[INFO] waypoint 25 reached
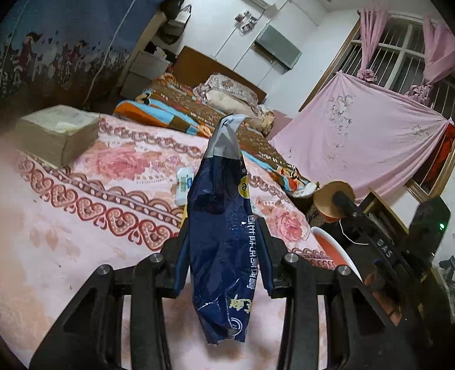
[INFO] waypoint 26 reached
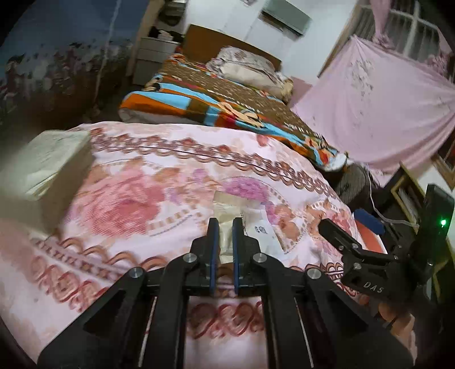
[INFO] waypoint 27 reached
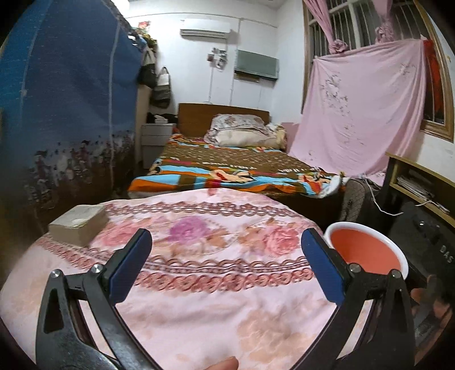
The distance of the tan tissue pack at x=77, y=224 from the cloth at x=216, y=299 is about 0.8 feet.
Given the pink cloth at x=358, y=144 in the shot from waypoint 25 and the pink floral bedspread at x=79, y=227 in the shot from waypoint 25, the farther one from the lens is the pink cloth.
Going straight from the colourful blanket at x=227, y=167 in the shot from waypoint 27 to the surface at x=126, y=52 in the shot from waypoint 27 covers 4.4 feet.
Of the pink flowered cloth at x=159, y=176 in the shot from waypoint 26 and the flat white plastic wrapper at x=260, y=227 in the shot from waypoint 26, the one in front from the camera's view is the flat white plastic wrapper.
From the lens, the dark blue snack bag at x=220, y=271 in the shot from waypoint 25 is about 0.3 feet away.
